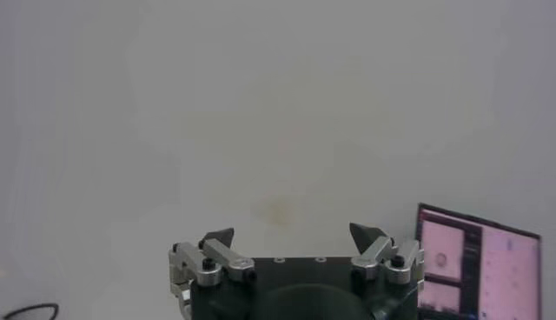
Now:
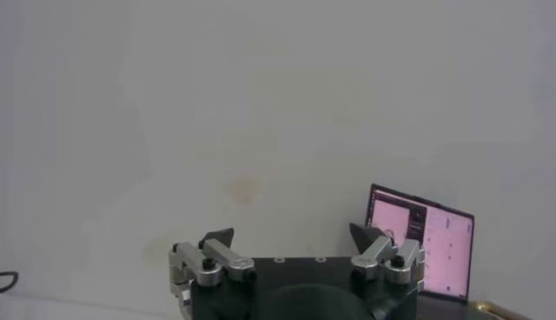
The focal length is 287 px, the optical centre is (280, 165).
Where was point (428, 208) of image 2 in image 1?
[484, 227]
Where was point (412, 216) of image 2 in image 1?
[466, 238]
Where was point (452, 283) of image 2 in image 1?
[518, 313]
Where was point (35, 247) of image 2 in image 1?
[75, 276]
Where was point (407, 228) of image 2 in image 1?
[462, 251]
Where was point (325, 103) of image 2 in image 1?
[362, 118]
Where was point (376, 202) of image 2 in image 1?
[425, 223]
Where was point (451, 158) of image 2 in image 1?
[504, 170]
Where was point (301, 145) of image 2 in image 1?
[338, 163]
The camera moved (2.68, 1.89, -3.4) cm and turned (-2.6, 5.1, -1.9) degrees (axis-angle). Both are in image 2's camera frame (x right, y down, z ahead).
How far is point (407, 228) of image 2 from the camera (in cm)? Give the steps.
Match in image 1: (462, 251)
Lens distortion: small
Without the rotation = (462, 251) rotated by (2.6, -5.1, 1.9) degrees = (424, 238)
Parallax in x = 424 - 407 = 17 px
Pixels from centre = 424 - 280 = 144 px
Depth = (focal length * move right - pixels from centre * move ahead) / parallax = (287 * 2.68 - 144 * (-3.4)) / 17 = (769.16 - (-489.6)) / 17 = 1258.76 / 17 = 74.0 cm
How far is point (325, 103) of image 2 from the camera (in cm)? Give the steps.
Match in image 1: (362, 118)
Lens distortion: small
Without the rotation = (362, 118) rotated by (2.6, -5.1, 1.9) degrees = (337, 108)
Parallax in x = 337 - 325 = 12 px
Pixels from centre = 337 - 280 = 57 px
Depth = (focal length * move right - pixels from centre * move ahead) / parallax = (287 * 2.68 - 57 * (-3.4)) / 12 = (769.16 - (-193.8)) / 12 = 962.96 / 12 = 80.2 cm
